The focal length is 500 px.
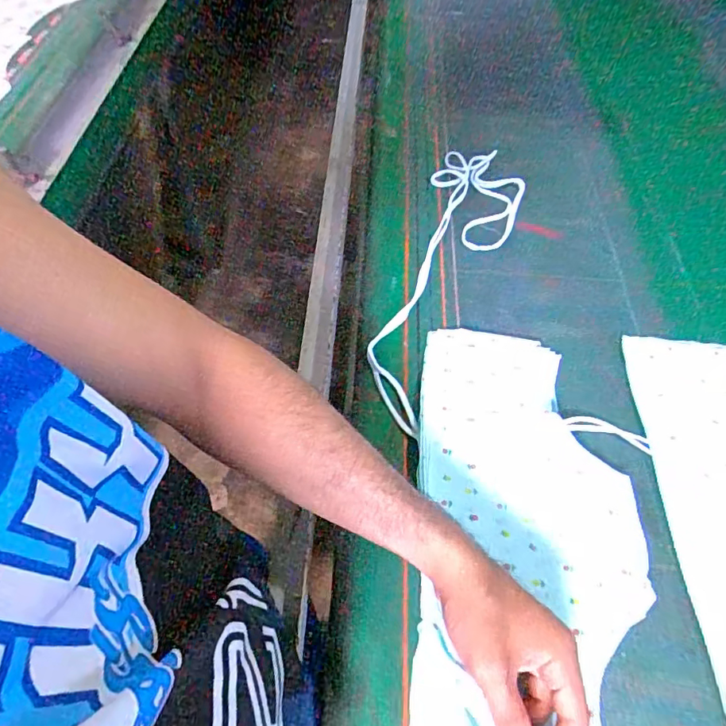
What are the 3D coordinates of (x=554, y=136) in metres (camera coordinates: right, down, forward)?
(0.280, -0.331, 0.726)

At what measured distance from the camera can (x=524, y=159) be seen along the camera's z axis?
77.0cm

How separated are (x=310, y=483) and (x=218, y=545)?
98 mm

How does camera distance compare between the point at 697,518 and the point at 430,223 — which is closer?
the point at 697,518

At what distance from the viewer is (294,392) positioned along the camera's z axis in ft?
1.195

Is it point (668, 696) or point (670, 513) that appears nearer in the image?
point (668, 696)

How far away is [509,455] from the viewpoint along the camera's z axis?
0.496 meters

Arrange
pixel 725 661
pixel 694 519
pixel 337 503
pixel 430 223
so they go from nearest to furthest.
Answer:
pixel 337 503 → pixel 725 661 → pixel 694 519 → pixel 430 223

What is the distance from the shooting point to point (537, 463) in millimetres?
494

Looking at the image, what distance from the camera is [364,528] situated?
0.377m

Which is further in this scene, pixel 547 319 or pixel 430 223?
pixel 430 223

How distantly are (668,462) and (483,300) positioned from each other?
0.905ft

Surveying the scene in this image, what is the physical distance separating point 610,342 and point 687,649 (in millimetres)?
330

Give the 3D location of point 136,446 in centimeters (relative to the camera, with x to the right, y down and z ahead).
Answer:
(-12.6, 4.7, 27.7)

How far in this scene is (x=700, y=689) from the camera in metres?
0.415

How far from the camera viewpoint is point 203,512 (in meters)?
0.391

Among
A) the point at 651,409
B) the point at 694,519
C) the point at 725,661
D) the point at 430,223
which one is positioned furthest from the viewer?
the point at 430,223

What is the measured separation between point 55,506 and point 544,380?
0.480 meters

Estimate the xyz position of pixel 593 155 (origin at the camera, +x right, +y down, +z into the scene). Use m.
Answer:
(0.332, -0.299, 0.717)

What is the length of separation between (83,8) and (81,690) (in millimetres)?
1453

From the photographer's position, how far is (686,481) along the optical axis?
1.676 ft

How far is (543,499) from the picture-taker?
47.3 cm

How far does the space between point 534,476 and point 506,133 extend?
1.703ft
